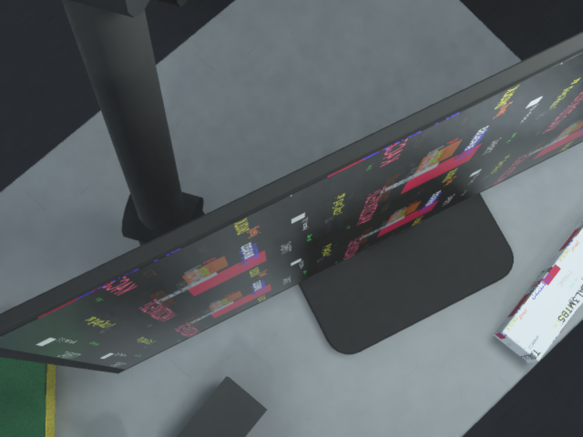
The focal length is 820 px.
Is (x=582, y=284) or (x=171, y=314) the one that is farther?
(x=582, y=284)

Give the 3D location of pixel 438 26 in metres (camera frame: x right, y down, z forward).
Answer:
(0.168, -0.219, 0.939)

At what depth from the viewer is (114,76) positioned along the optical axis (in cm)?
50.2

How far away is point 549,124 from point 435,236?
11.55 inches

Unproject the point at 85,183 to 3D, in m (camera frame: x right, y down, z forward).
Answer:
(-0.225, -0.038, 0.899)

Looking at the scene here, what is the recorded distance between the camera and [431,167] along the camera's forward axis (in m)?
0.530

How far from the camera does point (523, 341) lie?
0.826m

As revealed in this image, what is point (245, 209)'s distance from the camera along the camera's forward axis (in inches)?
15.89

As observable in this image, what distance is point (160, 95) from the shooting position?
0.565 metres

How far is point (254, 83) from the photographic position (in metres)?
0.924

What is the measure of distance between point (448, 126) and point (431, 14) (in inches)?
21.28

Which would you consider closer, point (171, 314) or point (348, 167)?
point (348, 167)

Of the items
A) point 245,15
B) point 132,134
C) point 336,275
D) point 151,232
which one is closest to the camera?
point 132,134

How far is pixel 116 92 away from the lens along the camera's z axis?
520 mm

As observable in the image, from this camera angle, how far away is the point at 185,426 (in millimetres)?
805

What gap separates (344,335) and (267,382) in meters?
0.094

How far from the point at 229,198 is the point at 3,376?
0.962ft
